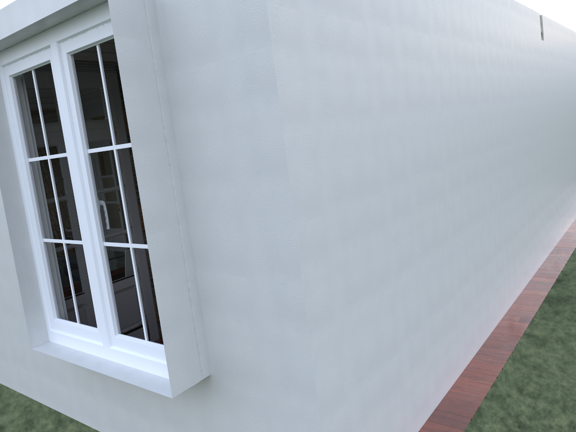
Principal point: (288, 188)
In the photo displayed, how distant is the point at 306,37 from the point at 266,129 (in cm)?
48

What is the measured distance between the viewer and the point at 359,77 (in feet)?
8.65

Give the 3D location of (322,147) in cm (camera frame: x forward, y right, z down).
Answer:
(234, 16, -19)

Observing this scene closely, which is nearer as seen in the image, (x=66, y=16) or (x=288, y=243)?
(x=288, y=243)

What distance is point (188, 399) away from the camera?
2833mm

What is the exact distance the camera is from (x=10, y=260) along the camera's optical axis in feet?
13.1

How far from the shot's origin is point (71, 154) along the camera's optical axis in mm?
2911

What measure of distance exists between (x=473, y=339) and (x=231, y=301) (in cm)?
234

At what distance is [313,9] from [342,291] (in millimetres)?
1347

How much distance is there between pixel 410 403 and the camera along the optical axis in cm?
299

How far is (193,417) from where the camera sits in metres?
2.83

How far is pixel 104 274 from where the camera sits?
2937 millimetres

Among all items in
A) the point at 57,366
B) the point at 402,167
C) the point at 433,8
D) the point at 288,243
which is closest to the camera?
the point at 288,243

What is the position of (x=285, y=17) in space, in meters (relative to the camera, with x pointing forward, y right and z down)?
(2.15, -0.01, -0.74)

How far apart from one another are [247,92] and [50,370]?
300 centimetres

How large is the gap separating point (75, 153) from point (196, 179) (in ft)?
2.90

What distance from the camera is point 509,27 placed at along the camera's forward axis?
5.09 m

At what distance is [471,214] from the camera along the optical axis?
3.96m

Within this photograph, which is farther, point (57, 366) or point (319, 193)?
point (57, 366)

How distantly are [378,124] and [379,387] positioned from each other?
4.72 feet

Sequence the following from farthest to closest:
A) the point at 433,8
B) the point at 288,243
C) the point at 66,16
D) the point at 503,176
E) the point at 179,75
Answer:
the point at 503,176 → the point at 433,8 → the point at 66,16 → the point at 179,75 → the point at 288,243

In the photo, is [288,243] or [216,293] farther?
[216,293]

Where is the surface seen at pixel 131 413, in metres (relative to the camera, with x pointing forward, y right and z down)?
(3.24, -1.02, 1.46)
